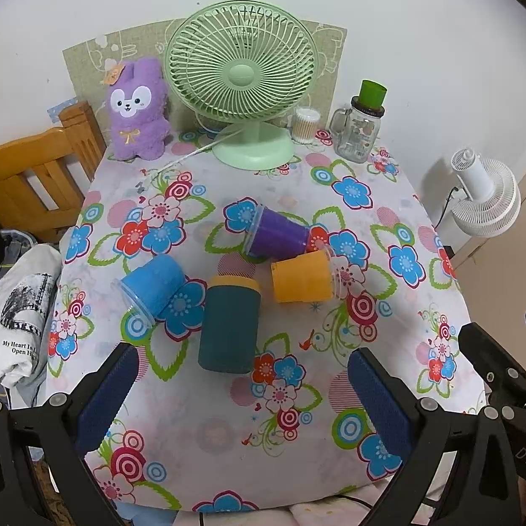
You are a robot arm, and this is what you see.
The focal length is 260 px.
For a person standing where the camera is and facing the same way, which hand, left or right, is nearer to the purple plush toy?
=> left
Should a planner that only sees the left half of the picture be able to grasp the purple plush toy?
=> yes
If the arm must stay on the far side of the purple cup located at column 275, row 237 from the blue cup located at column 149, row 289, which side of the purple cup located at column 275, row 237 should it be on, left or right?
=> right
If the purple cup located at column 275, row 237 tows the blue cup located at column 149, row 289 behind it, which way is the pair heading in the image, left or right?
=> right
